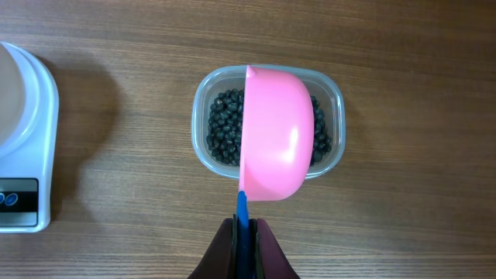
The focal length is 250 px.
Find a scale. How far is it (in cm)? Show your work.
Pixel: (28, 140)
Edges: (29, 53), (29, 232)
Span in the image = 232 − 53 = 179 px
Real span ≈ 20.7 cm
Depth = focal length × real span ÷ span in the image = 250 × 20.7 ÷ 179 = 28.9 cm
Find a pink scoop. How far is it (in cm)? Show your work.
Pixel: (277, 115)
Edges: (273, 200), (281, 72)
Span in the image = √((281 − 273)² + (200 − 72)²) = 128 px
Real span ≈ 5.9 cm
Depth = focal length × real span ÷ span in the image = 250 × 5.9 ÷ 128 = 11.5 cm
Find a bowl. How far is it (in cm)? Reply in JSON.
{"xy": [225, 78], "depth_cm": 26.9}
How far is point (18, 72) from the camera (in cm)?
25.5
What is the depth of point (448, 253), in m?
0.339
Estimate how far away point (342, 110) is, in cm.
26.9
